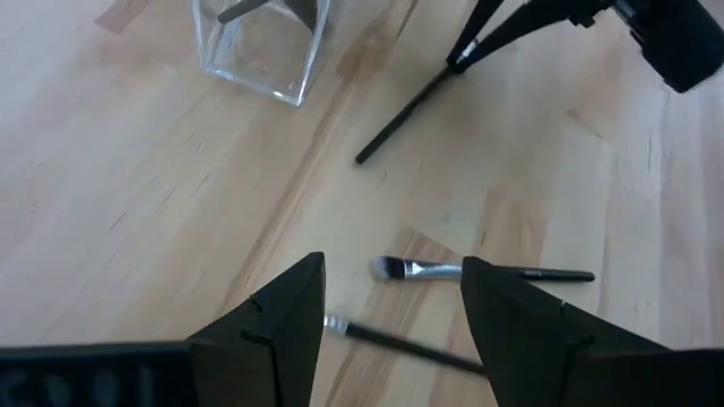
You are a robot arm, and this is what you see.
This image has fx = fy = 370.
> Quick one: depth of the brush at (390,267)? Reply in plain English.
17.9 cm or so.
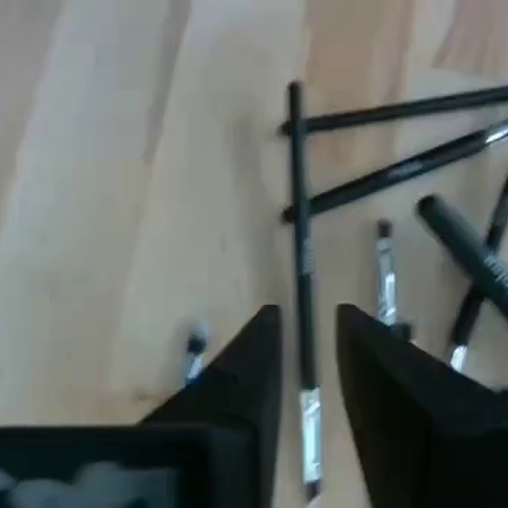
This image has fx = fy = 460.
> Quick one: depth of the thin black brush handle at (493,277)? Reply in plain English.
14.9 cm or so.
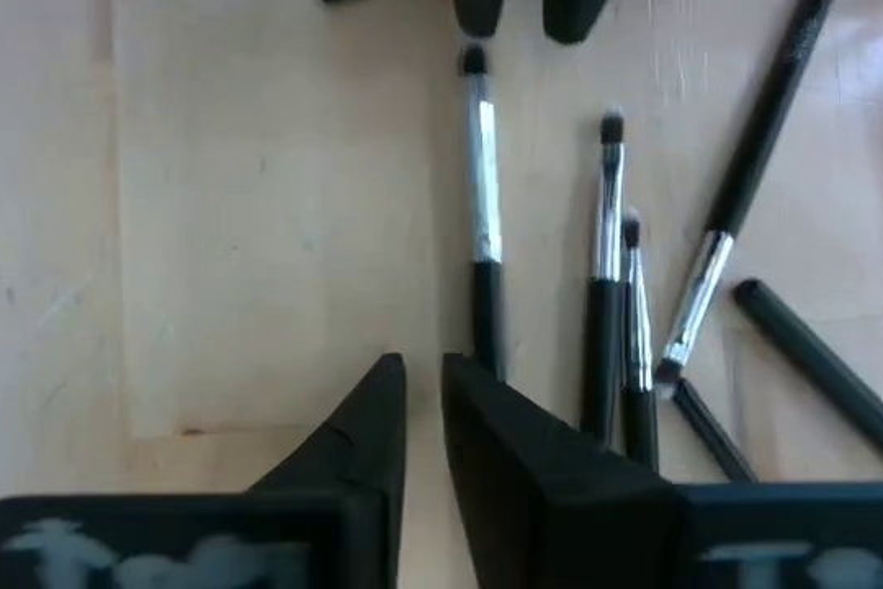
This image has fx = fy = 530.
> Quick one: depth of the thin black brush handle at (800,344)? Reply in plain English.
11.6 cm or so.
